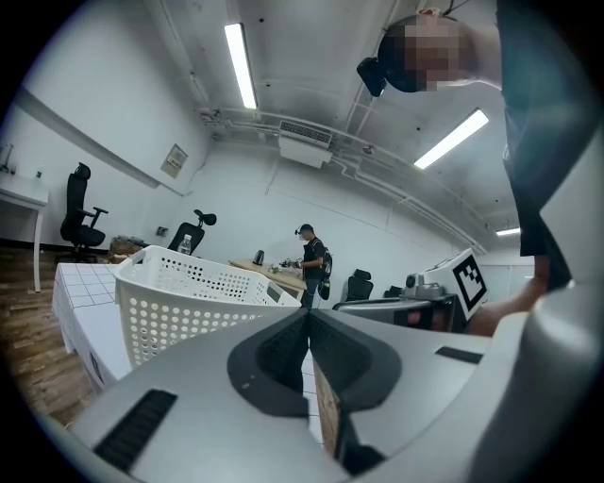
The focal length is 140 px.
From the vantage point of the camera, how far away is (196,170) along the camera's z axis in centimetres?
260.4

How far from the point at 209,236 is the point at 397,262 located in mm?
3933

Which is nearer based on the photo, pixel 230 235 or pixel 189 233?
pixel 189 233

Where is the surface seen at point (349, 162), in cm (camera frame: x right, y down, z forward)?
(82.3, -142.3, 233.3)

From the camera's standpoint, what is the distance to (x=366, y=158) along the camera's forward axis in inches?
95.68

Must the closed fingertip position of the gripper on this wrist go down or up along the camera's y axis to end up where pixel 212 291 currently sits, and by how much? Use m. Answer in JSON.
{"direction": "down", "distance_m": 0.107}

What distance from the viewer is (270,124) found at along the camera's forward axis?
2318 millimetres

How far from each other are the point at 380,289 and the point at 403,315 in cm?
309.5

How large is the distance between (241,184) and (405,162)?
3081mm

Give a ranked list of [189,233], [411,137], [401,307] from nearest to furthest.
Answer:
[401,307]
[189,233]
[411,137]

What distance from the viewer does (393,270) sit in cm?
272.2

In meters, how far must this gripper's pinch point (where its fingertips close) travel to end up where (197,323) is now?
0.201

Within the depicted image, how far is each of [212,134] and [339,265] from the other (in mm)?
4105

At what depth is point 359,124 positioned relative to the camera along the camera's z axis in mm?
2023

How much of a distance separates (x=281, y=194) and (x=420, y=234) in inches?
130.90

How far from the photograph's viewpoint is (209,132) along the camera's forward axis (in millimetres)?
2423

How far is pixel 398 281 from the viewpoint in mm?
2708

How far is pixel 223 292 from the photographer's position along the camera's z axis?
0.410 metres

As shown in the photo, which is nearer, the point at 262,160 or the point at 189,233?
the point at 189,233

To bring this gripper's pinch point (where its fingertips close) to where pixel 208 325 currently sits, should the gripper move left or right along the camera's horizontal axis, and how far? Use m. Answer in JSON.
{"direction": "left", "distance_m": 0.164}

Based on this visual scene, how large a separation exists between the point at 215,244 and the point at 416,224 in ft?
14.608

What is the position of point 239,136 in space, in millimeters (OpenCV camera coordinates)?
(-1508, -2436, 2701)

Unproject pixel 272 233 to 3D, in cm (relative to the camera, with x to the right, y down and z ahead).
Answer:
(-59.7, -14.0, 261.9)

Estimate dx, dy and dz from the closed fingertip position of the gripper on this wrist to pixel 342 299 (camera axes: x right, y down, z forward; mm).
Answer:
(723, 1081, 2481)

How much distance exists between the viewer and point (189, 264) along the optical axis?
340mm

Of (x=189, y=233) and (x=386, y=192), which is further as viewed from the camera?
(x=386, y=192)

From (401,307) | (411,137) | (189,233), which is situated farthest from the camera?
(411,137)
